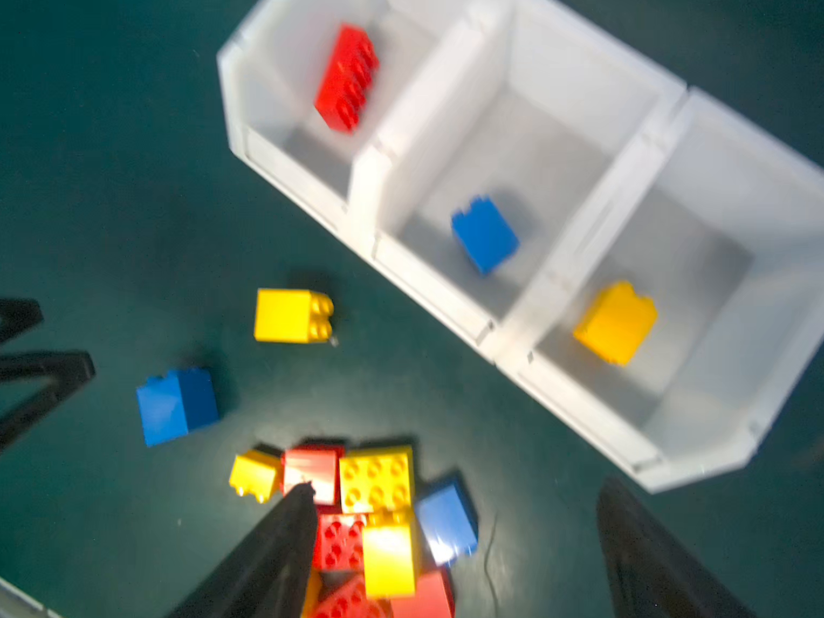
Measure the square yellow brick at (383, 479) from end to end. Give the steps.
Real size: about 5.3 cm
Edge pixels: (340, 484), (413, 477)
Apparent size = sqrt((413 - 340)^2 + (484 - 477)^2) = 73 px
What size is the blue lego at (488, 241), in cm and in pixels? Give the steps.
Real size: about 4.1 cm
Edge pixels: (468, 210), (502, 261)
Apparent size = sqrt((502 - 468)^2 + (261 - 210)^2) = 61 px
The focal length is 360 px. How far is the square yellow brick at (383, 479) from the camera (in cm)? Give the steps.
Depth = focal length * real size / apparent size = 360 * 5.3 / 73 = 26.1 cm
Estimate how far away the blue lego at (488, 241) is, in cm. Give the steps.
Depth = focal length * real size / apparent size = 360 * 4.1 / 61 = 24.2 cm
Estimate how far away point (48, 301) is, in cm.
30.8
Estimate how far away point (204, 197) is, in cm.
30.9
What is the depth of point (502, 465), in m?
0.27
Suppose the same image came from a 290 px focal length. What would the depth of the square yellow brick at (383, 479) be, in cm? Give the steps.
Depth = focal length * real size / apparent size = 290 * 5.3 / 73 = 21.1 cm
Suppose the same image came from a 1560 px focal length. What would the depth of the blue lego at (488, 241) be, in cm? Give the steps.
Depth = focal length * real size / apparent size = 1560 * 4.1 / 61 = 104.9 cm
